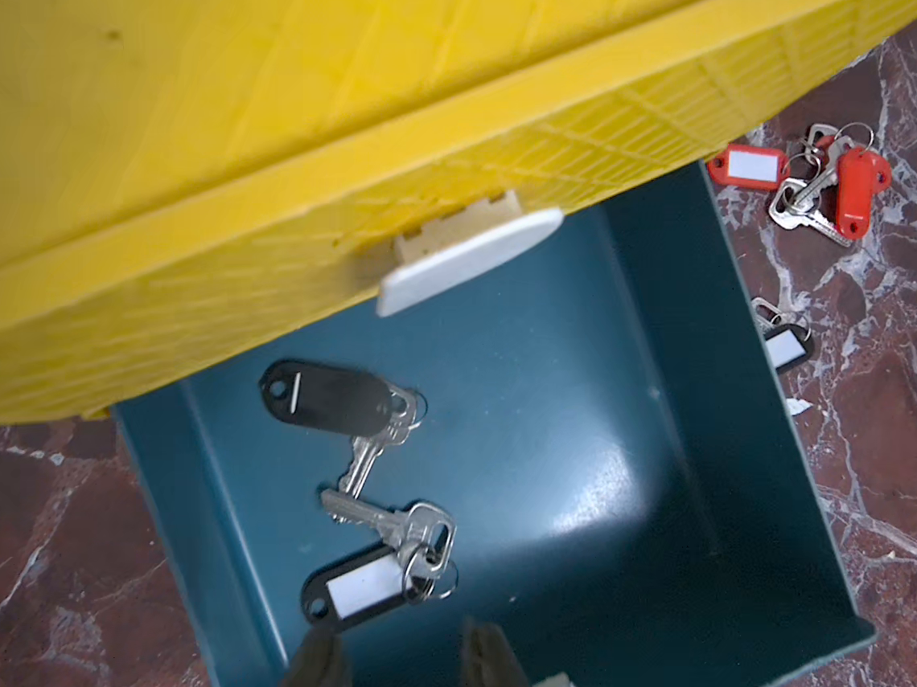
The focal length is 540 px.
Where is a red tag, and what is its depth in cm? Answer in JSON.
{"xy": [865, 175], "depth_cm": 31.4}
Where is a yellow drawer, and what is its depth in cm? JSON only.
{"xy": [60, 128], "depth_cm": 6.7}
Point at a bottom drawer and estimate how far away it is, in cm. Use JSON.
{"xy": [607, 453], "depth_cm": 21.9}
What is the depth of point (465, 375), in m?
0.214
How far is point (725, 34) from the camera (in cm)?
7.2
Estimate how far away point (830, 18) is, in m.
0.079
